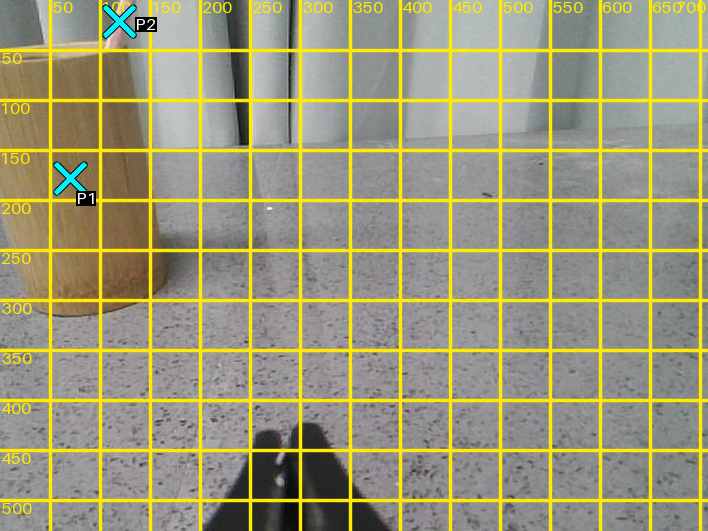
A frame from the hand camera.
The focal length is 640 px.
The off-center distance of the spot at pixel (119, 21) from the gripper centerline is 3 in left.
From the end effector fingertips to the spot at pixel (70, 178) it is 9 in.
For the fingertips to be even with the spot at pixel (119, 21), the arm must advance 10 in.
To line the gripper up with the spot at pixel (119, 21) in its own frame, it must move 3 in up.
